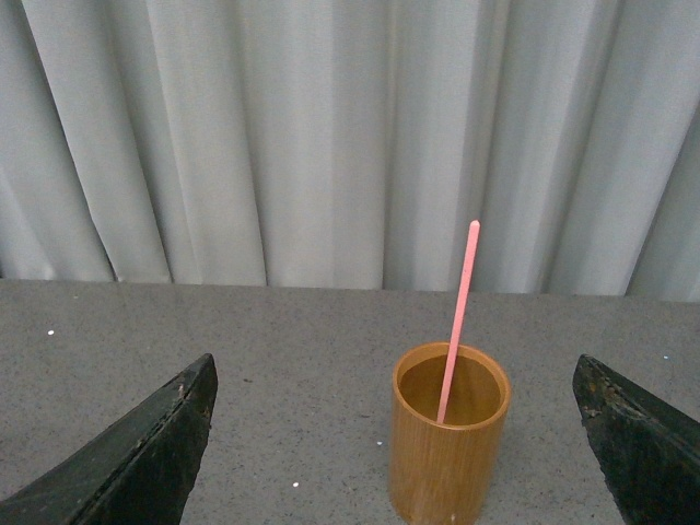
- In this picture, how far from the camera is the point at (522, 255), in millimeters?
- 604 millimeters.
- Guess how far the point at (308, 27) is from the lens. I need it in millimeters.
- 461 millimeters.
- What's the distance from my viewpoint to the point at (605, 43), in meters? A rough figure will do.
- 0.49 meters.
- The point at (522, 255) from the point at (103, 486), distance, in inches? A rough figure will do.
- 24 inches.
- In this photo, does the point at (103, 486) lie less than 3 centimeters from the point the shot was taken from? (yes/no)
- No.
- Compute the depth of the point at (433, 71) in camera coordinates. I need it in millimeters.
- 499 millimeters.
